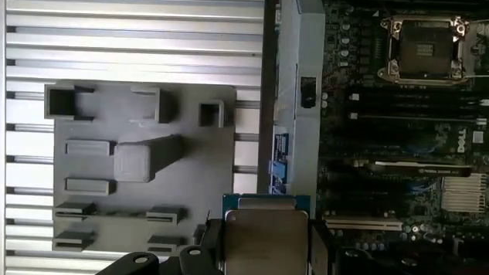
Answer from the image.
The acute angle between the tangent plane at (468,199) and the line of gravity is 85°.
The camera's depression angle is 87°.
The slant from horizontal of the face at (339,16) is 2°.
